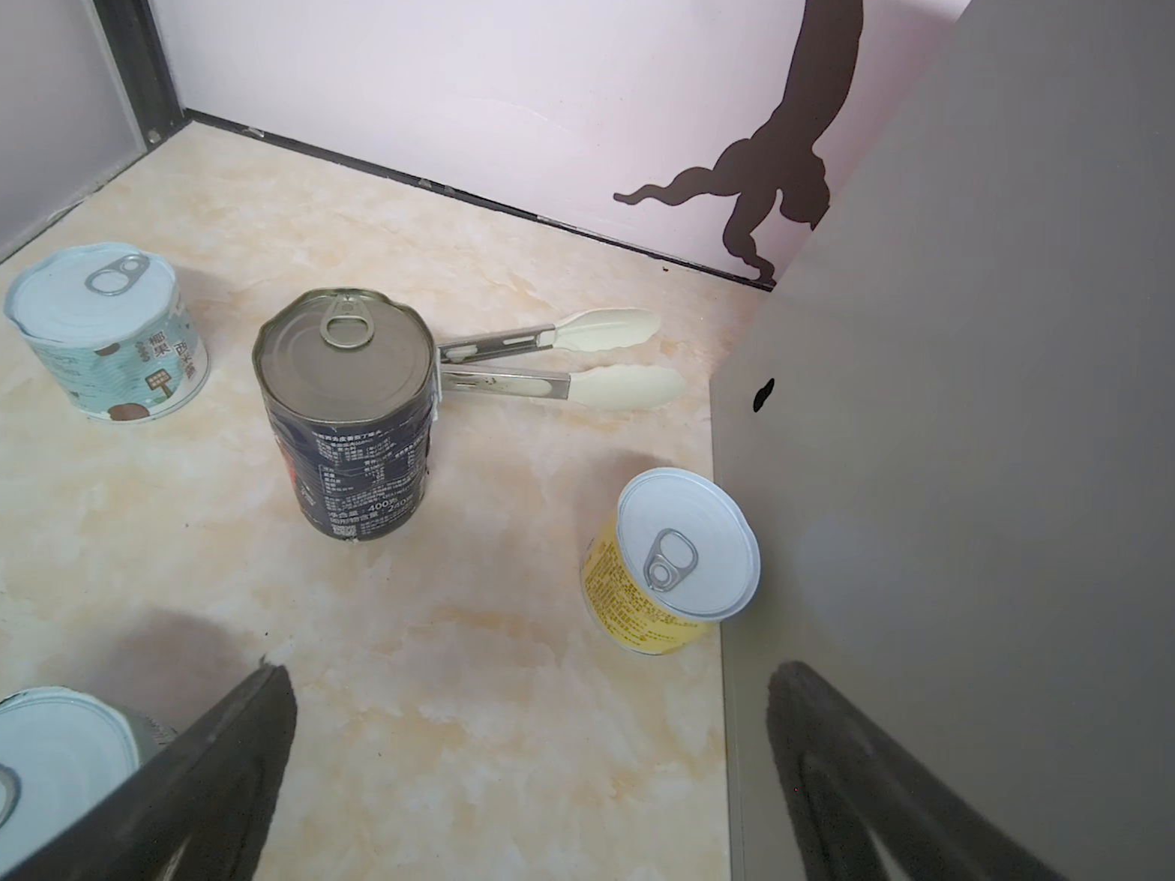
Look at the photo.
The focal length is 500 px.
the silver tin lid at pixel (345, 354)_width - 75 mm
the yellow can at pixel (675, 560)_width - 94 mm
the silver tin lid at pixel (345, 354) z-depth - 218 mm
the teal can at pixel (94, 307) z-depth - 260 mm
